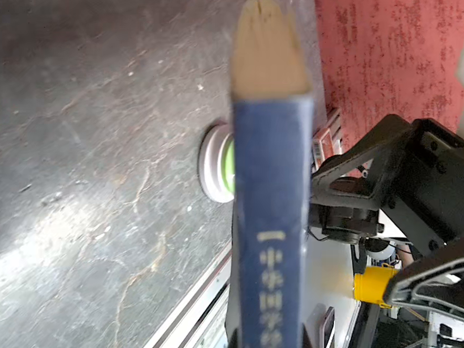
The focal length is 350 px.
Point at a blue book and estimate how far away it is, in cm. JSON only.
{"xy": [276, 334], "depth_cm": 5.9}
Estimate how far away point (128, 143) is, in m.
0.31
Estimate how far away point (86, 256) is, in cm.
28.1
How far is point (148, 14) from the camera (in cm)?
33.0
